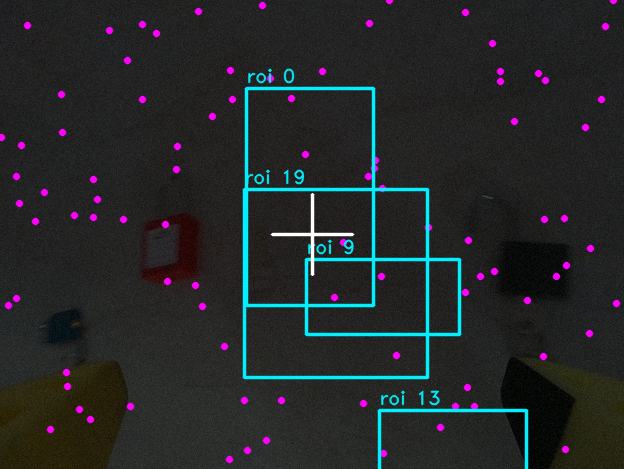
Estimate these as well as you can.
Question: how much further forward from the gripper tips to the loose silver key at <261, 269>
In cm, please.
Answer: 16.1 centimetres.

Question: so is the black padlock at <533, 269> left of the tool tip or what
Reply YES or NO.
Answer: NO.

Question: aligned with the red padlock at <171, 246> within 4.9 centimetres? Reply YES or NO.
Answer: NO.

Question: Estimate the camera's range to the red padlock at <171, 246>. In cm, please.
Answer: 27.7 centimetres.

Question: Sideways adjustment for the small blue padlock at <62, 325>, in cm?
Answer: Left by 19.9 centimetres.

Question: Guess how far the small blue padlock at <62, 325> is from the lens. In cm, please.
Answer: 30.5 centimetres.

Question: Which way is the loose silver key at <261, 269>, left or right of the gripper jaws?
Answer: Left.

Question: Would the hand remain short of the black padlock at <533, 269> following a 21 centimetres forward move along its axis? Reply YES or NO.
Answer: NO.

